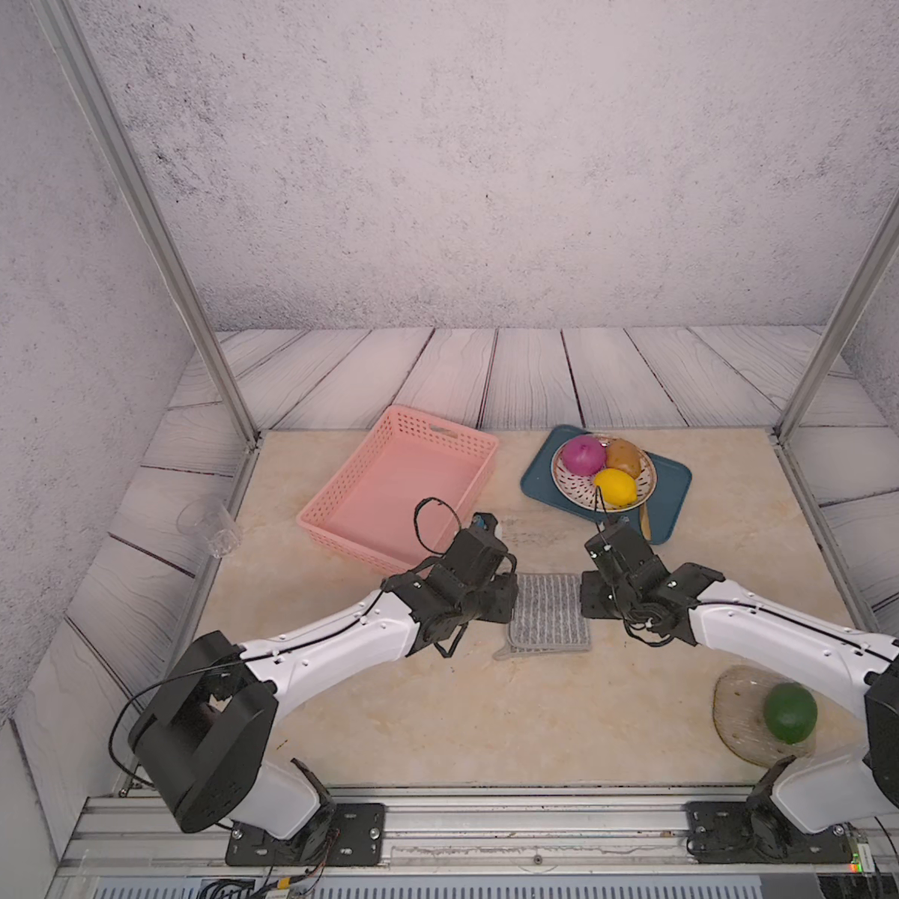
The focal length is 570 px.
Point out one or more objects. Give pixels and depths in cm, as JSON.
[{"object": "purple onion", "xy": [581, 455], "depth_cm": 110.9}, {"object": "teal rectangular tray", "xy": [539, 481], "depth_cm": 114.3}, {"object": "clear plastic cup", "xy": [210, 521], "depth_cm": 104.8}, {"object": "brown round fruit", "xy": [619, 452], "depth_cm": 112.5}]
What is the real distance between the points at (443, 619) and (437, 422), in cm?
61.1
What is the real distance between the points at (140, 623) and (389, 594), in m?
0.534
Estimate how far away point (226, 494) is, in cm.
119.2
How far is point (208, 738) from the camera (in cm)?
43.0
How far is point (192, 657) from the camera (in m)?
0.458
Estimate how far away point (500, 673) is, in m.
0.893
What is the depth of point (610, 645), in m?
0.922
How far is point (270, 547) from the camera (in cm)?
105.5
